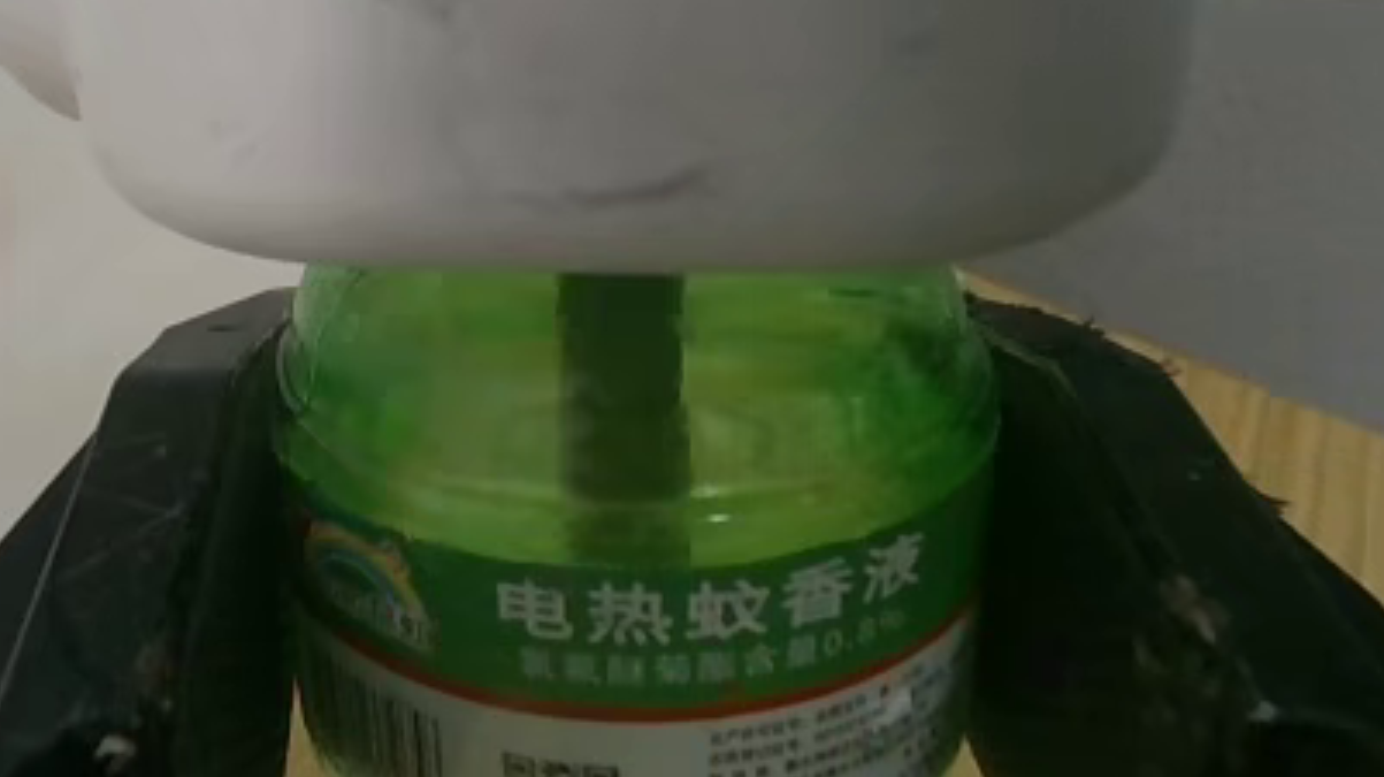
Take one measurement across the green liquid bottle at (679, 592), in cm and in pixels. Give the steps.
Physical span ≈ 3.5 cm
Edge pixels: (300, 590), (970, 595)
Span in pixels = √((970 - 300)² + (595 - 590)²) = 670 px
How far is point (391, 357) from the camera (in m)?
0.070
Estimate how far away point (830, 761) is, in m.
0.068
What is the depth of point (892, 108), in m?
0.052
